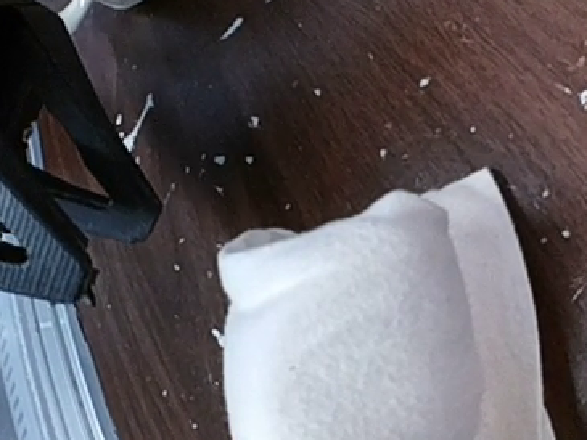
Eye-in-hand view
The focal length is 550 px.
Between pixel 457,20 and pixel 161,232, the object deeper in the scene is pixel 161,232.
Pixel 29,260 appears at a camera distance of 11.5 cm.
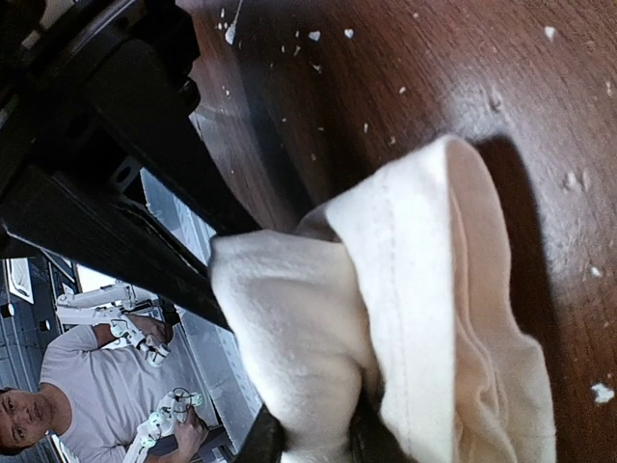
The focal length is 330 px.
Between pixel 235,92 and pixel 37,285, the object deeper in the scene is pixel 37,285.
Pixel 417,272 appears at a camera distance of 6.1 cm.
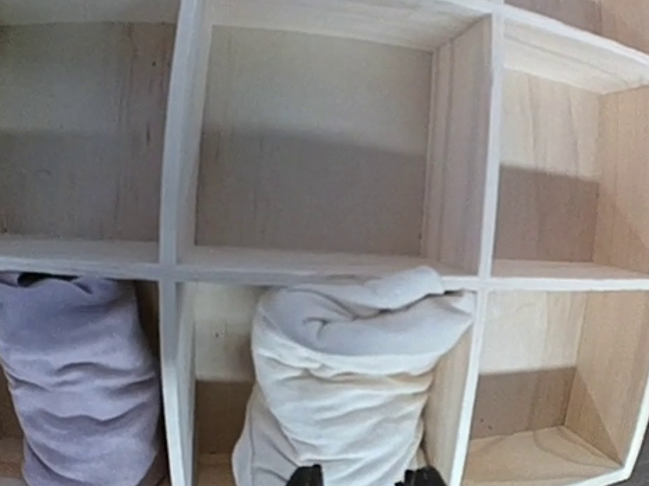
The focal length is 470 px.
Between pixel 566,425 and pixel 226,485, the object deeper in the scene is pixel 566,425.
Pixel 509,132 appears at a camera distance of 17.5 cm.
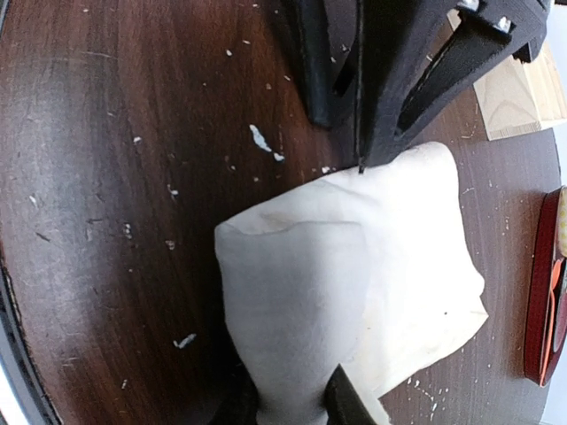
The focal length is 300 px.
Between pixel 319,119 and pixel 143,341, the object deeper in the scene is pixel 319,119.
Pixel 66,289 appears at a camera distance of 7.1 cm.
